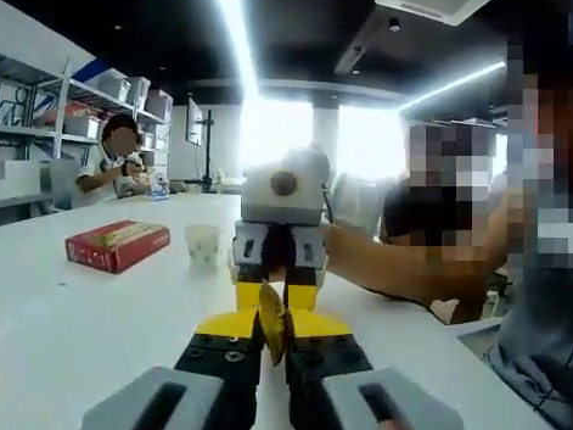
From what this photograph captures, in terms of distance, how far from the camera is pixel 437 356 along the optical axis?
0.770 ft

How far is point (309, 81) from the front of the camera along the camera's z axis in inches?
176.09

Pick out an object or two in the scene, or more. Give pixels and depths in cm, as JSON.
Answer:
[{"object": "cup", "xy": [202, 244], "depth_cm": 47.2}]

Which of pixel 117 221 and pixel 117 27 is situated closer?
pixel 117 221

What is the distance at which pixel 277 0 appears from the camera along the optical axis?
6.550ft

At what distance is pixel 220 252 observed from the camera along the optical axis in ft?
1.978

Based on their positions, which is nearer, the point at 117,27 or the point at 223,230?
the point at 223,230

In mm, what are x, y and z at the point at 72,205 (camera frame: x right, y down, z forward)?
(-1395, -23, 1246)

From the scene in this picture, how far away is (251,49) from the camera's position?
3180 millimetres

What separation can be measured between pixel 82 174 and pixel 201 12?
2.199m

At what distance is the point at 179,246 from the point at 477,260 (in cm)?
64.9

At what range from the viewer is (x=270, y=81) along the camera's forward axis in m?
4.459

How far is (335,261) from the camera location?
357 millimetres

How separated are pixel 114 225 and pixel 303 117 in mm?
4911

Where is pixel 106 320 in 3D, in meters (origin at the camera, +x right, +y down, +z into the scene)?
(-0.243, 0.152, 0.266)

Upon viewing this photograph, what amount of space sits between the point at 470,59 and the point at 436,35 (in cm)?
81.6

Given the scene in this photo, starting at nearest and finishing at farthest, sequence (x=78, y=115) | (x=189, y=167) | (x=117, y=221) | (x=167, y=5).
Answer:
(x=117, y=221)
(x=167, y=5)
(x=78, y=115)
(x=189, y=167)

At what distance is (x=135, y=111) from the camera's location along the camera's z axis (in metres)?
2.902
